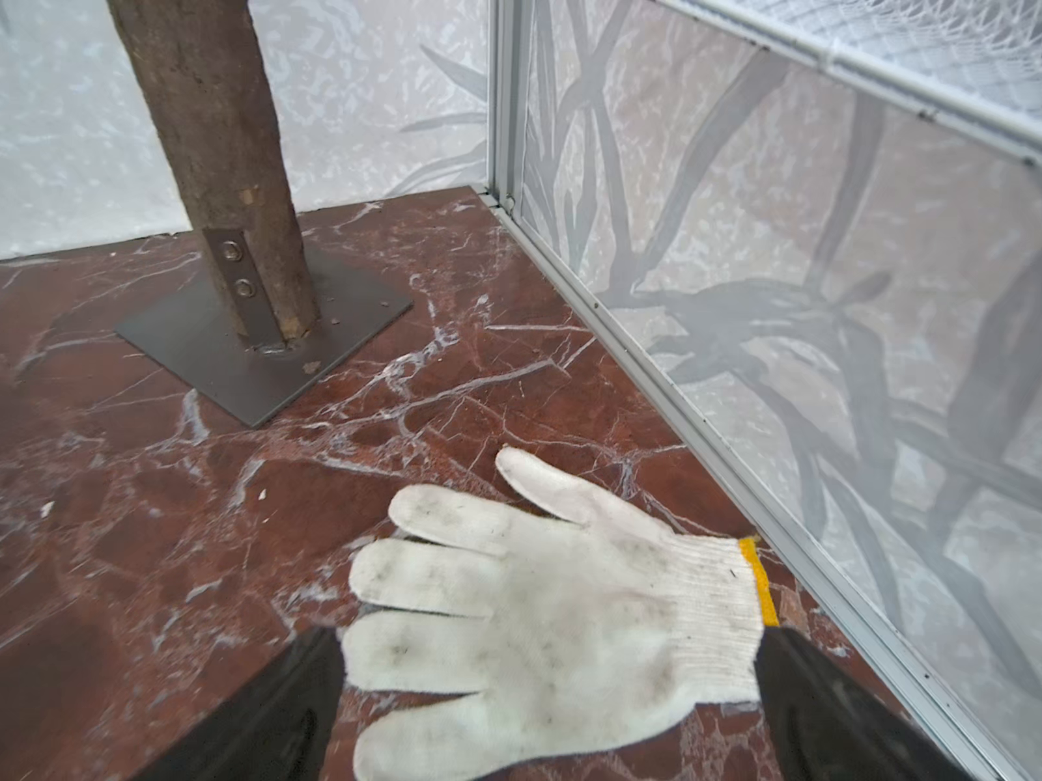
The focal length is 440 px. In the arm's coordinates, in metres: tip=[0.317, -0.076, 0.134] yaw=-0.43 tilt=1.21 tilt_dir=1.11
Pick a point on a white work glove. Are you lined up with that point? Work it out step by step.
White work glove: pixel (544, 595)
Where the gripper would land, going straight down: (523, 733)
Offset right in the image ~ 0.009 m
Offset up in the image ~ 0.053 m
Image right, in the arm's axes = (cos(yaw), sin(yaw)) = (cos(-0.43), sin(-0.43)) = (0.909, -0.417)
Image up, in the arm's axes = (-sin(yaw), cos(yaw)) = (0.417, 0.909)
Move = offset right * image right + offset up * image up = 0.009 * (0.909, -0.417) + 0.053 * (0.417, 0.909) = (0.030, 0.044) m
New position = tip + move = (0.317, -0.076) + (0.030, 0.044) = (0.347, -0.032) m
Distance to move = sqrt(0.030**2 + 0.044**2) = 0.053 m
Lined up (within 0.02 m)? 0.053 >= 0.02, so no
